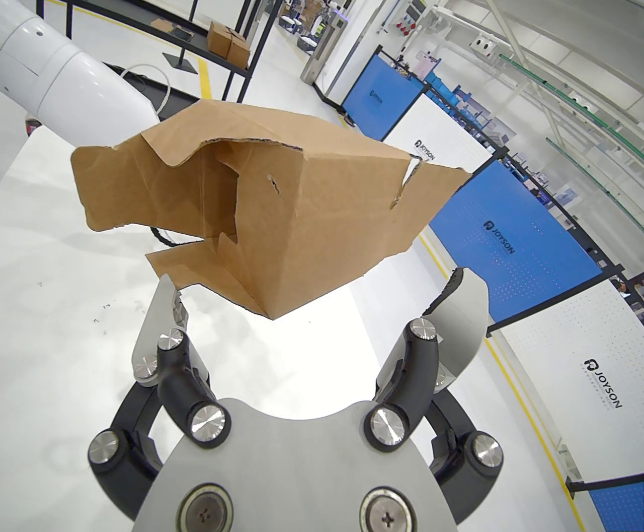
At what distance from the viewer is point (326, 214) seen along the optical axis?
0.106 meters

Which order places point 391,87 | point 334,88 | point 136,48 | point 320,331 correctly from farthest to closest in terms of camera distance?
point 334,88, point 391,87, point 136,48, point 320,331

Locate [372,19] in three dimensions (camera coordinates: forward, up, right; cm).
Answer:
(270.2, 285.3, 81.1)

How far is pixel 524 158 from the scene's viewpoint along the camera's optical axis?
3449 millimetres

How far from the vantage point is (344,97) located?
3.475 metres

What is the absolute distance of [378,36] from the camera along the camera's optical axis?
9.391ft

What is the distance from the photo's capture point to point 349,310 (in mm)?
504

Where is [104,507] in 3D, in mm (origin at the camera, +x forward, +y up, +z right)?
(199, -220, -176)

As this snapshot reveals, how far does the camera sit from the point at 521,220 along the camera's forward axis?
2.079 meters

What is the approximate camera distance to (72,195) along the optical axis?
1.142 ft

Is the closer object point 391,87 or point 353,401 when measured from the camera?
point 353,401

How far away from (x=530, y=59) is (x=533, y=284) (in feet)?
12.890

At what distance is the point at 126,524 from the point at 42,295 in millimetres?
247

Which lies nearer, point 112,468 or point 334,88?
point 112,468

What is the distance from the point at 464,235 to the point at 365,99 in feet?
7.310

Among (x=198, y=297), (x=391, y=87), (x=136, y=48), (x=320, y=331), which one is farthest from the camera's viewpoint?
(x=391, y=87)

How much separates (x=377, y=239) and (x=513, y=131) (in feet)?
16.687

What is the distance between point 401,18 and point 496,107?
2.159m

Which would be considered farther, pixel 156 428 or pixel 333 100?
pixel 333 100

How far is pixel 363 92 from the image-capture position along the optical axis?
10.558ft

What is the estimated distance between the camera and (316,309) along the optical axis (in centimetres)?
46.1

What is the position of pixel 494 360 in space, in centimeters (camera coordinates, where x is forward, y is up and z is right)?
(207.4, -89.8, 170.7)

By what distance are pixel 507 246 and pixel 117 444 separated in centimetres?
288.0
